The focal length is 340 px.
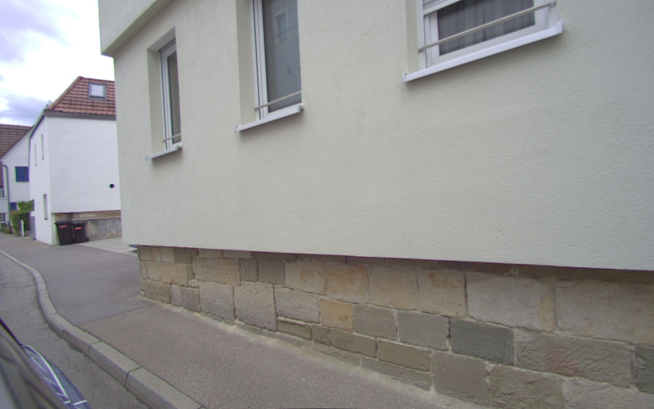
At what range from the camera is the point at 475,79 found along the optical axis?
1984 millimetres

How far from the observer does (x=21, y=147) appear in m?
29.6

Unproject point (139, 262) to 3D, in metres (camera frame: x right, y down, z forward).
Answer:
(-4.76, 1.49, 8.86)

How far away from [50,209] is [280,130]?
16.6m

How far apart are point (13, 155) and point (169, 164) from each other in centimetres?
3522

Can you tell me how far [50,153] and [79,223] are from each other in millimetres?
3271

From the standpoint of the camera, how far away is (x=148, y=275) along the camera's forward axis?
16.8 m

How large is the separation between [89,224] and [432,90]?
57.7ft

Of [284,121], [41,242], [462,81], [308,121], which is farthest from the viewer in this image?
[41,242]

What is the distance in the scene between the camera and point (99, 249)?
12.4 metres

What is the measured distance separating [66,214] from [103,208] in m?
1.45

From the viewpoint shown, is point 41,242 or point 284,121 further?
point 41,242

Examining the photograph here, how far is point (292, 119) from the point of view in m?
2.91

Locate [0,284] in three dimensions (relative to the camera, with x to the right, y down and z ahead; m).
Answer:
(-7.26, 1.77, 7.67)

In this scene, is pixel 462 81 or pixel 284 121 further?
pixel 284 121

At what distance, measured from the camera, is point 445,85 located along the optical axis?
2.10 m

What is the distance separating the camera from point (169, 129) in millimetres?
4746

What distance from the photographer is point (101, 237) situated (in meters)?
15.7

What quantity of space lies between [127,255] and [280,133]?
9416 millimetres

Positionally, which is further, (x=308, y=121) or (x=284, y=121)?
(x=284, y=121)

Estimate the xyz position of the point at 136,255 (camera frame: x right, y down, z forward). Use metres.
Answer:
(-5.54, 1.51, 10.15)

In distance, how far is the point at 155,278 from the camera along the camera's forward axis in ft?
55.6

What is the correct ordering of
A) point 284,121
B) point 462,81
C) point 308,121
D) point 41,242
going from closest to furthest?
point 462,81 < point 308,121 < point 284,121 < point 41,242
